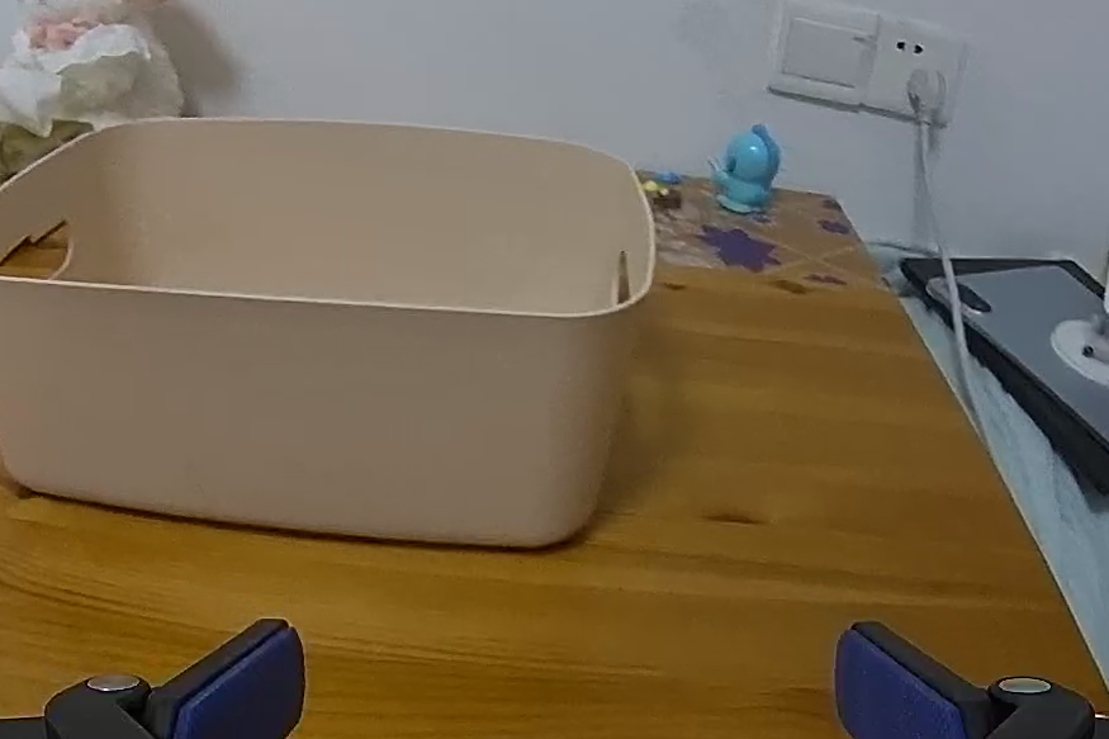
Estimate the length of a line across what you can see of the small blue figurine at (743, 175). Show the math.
True size ≈ 7.5 cm
Endpoints: (732, 212), (760, 124)
Size in the image = √((760 - 732)² + (212 - 124)²) = 92 px
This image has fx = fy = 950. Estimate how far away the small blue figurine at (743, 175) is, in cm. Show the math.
Depth = focal length · true size / size in the image = 950 · 7.5 / 92 = 77.4 cm
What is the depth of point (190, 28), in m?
0.719
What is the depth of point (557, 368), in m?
0.325
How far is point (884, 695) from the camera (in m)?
0.118
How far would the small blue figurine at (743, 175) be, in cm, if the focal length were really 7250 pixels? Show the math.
Depth = focal length · true size / size in the image = 7250 · 7.5 / 92 = 591.0 cm
